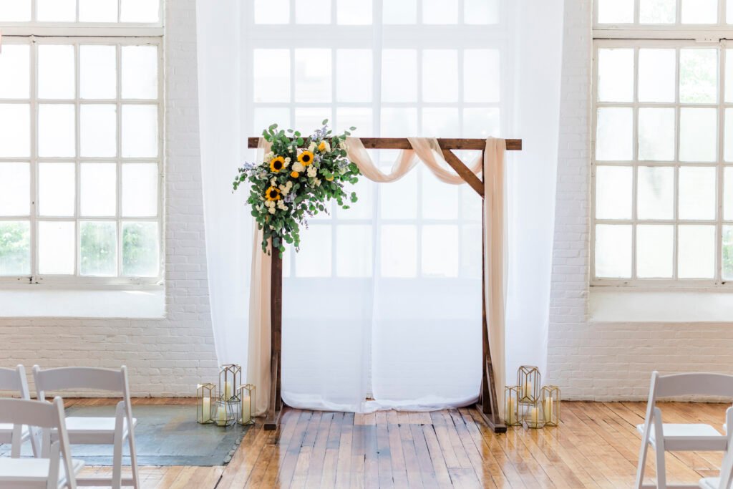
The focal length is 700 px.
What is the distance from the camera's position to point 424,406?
18.1 feet

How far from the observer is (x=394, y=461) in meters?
4.24

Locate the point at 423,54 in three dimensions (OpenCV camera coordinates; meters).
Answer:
(0.46, -1.53, 5.69)

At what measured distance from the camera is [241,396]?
5.03m

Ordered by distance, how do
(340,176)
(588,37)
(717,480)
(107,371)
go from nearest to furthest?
(717,480)
(107,371)
(340,176)
(588,37)

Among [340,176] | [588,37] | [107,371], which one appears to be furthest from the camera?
[588,37]

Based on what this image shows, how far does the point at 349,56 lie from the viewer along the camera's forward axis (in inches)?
221

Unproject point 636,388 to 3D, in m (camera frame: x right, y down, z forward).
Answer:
(2.24, 1.20, 5.86)

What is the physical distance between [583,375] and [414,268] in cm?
169

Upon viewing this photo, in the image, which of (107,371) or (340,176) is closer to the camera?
(107,371)

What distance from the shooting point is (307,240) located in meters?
5.57

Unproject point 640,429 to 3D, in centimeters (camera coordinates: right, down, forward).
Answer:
(127, 86, 327)

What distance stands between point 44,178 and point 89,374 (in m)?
3.83

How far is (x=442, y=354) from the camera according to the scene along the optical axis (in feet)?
18.4

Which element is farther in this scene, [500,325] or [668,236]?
[668,236]

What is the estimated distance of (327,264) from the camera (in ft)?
18.2

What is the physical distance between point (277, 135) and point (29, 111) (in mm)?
2700

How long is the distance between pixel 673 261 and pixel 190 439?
4.28 m

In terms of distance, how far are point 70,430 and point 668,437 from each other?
261 centimetres

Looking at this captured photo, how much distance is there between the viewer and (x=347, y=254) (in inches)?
215

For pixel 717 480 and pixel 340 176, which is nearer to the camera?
pixel 717 480

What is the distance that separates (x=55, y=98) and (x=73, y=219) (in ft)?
3.52

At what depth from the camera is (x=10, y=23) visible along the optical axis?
6.20m
